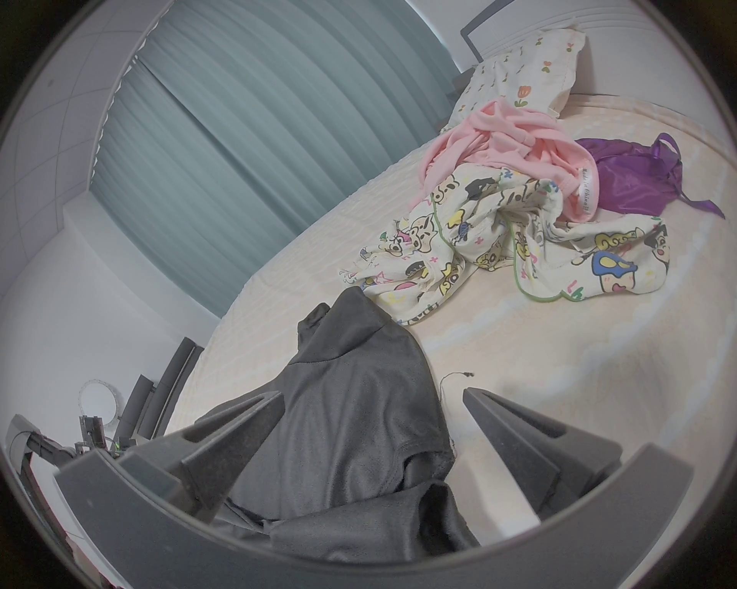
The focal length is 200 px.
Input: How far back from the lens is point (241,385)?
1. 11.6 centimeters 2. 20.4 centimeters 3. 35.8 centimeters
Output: 3
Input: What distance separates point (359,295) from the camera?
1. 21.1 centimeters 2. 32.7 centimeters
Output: 1
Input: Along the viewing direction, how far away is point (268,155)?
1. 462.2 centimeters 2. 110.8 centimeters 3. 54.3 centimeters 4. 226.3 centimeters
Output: 2
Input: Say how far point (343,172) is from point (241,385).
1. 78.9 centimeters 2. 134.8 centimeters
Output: 2
